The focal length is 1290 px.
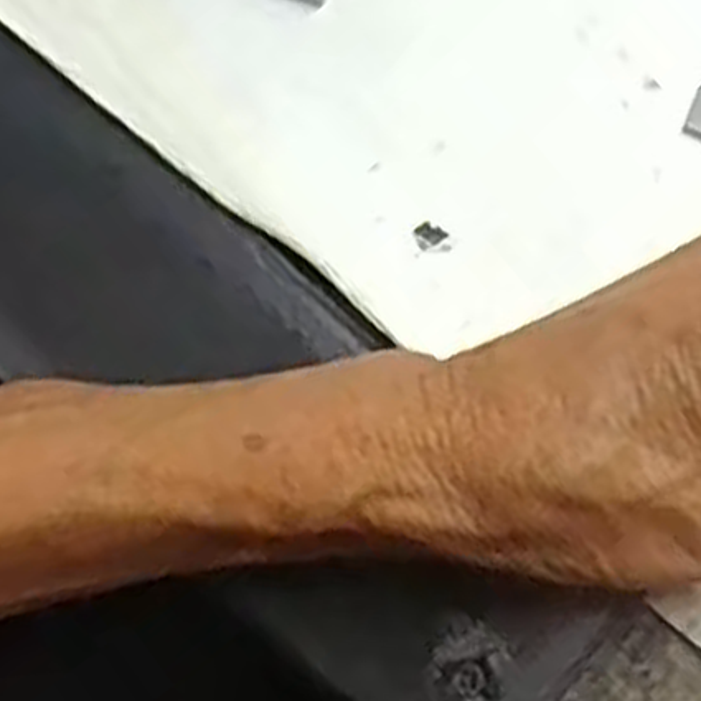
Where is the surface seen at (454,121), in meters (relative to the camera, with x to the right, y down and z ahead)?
(0.024, -0.053, 0.294)

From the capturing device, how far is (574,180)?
0.29m

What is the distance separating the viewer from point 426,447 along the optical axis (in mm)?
214

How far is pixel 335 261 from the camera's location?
27.9 cm

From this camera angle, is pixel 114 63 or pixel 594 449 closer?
pixel 594 449

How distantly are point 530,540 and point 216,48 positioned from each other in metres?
0.14

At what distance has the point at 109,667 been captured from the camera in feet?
1.10

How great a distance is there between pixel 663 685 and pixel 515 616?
3.8 cm

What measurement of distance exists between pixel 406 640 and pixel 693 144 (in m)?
0.13

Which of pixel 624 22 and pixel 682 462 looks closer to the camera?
pixel 682 462

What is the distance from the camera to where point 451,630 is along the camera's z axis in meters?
0.27

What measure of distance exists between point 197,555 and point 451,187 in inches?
4.02

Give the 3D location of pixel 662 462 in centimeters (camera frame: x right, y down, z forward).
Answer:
(4.9, 1.8, 20.4)

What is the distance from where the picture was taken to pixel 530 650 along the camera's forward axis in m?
0.27

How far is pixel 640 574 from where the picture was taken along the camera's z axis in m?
0.21

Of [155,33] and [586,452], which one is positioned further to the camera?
[155,33]

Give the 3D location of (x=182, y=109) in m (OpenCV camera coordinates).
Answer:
(-0.037, -0.053, 0.284)

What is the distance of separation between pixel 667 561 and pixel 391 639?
2.96 inches

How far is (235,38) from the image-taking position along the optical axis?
292 mm

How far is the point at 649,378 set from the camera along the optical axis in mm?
204
